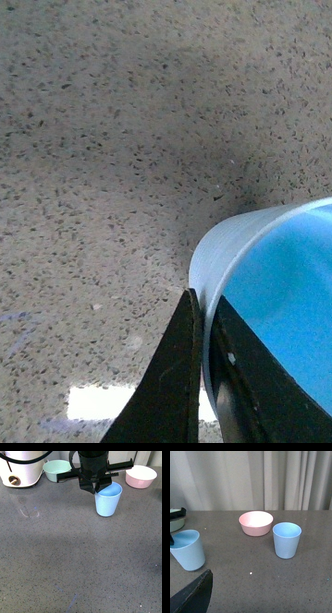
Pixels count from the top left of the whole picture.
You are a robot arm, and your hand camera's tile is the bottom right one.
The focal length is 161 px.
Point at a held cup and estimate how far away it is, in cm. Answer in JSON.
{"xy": [188, 549], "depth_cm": 35.7}
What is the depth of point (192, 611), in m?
0.08
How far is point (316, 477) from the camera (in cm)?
66.6
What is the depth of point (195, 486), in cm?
69.5
